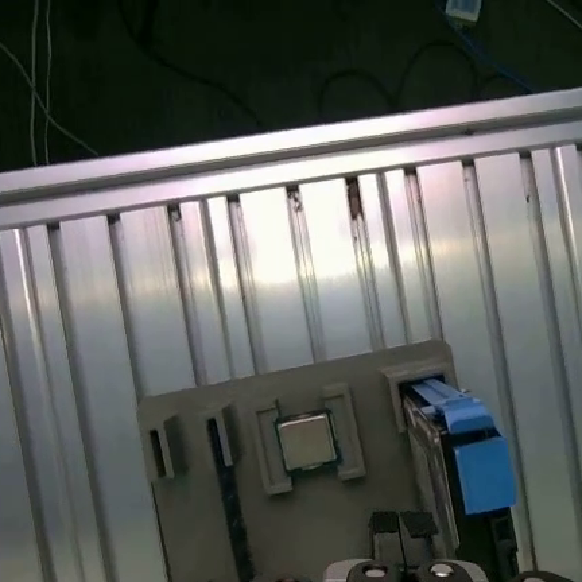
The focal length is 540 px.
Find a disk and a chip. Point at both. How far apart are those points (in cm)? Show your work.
Disk: at (461, 451), depth ≈ 20.0 cm
Chip: at (303, 439), depth ≈ 33.6 cm
Gap in the image plane ≈ 7.8 cm
Depth gap = 33.6 − 20.0 = 13.6 cm
Distance = √(gap in the image plane² + depth gap²) = √(7.8² + 13.6²) = 15.7 cm
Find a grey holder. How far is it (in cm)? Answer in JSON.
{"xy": [342, 518], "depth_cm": 35.0}
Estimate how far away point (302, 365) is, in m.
0.350
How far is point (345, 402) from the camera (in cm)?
34.1
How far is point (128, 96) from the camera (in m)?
1.166
